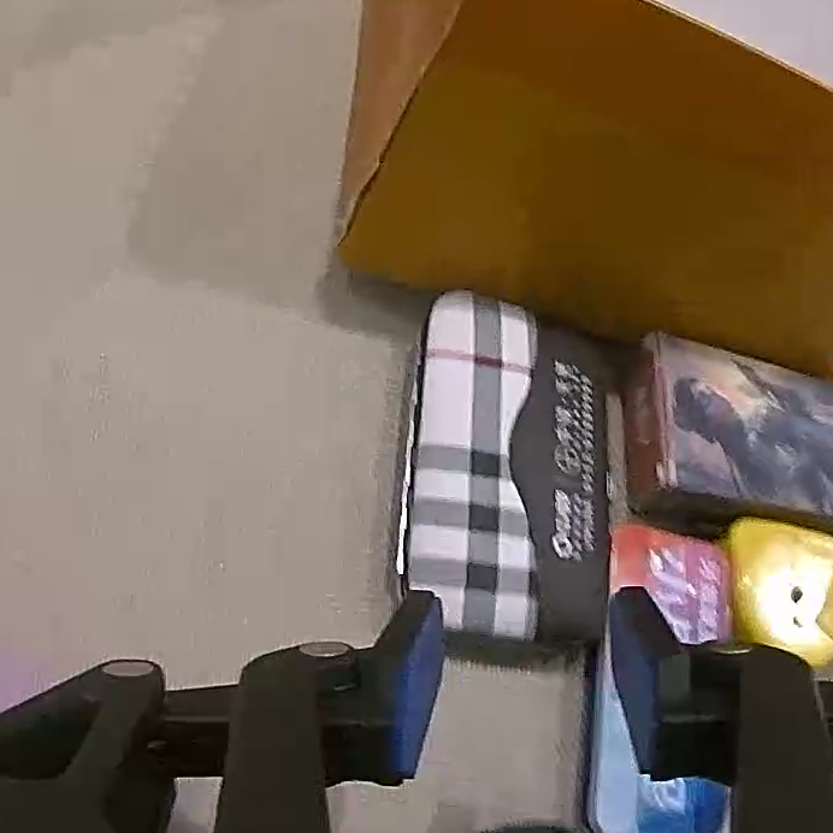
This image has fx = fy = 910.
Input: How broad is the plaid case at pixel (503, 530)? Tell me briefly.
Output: Close to 5.6cm.
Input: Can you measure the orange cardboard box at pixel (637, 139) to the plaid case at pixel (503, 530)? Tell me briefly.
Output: The distance is about 10.9cm.
